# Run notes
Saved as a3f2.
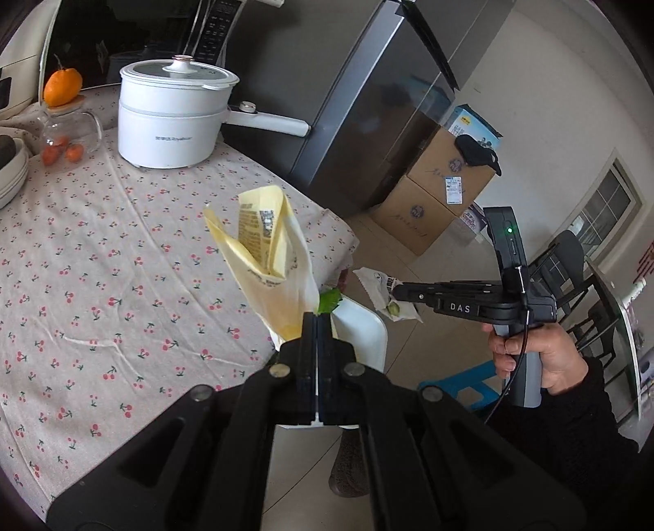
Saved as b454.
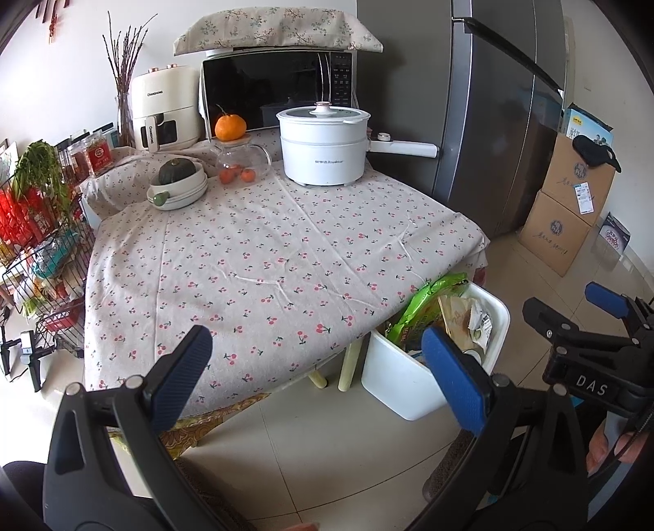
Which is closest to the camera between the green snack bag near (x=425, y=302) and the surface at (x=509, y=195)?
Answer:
The green snack bag near (x=425, y=302).
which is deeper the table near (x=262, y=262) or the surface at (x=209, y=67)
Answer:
The surface at (x=209, y=67).
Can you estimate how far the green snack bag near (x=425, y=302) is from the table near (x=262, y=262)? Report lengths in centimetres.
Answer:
26 cm.
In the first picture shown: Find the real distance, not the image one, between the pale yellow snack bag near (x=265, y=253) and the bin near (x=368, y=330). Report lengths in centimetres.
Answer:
37 cm.
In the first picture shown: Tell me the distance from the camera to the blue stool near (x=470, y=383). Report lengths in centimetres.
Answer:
53 cm.
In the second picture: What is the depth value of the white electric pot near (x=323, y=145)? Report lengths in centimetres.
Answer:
52 cm.
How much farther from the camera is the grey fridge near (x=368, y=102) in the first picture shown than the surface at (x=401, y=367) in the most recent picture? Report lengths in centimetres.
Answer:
17 cm.
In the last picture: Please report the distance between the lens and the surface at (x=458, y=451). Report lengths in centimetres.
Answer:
31 cm.
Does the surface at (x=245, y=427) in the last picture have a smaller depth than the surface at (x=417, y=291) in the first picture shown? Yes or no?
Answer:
No.
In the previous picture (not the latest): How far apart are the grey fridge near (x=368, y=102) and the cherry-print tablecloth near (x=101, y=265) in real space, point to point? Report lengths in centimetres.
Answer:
62 cm.
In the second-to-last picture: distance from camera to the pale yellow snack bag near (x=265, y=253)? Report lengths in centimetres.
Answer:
14 cm.
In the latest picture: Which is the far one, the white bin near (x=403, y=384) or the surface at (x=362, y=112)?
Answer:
The surface at (x=362, y=112).
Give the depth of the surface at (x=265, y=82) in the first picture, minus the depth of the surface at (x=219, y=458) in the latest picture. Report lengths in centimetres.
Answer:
21 cm.
